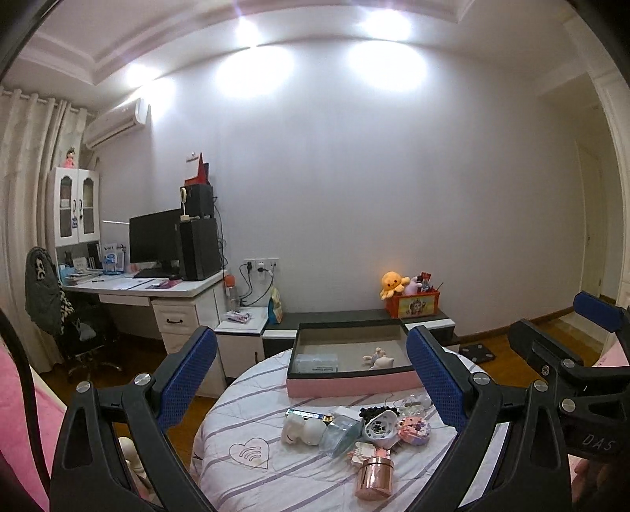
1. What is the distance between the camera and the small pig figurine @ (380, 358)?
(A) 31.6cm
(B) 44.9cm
B
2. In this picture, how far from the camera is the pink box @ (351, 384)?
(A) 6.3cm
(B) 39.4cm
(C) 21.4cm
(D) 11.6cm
B
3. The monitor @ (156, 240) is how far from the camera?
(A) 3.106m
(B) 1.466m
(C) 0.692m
B
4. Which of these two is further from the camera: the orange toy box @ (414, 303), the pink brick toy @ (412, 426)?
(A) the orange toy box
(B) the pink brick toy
A
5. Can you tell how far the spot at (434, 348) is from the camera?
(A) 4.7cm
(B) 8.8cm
B
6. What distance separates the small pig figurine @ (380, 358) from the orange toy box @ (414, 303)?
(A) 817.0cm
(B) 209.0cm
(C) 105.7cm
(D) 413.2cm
C
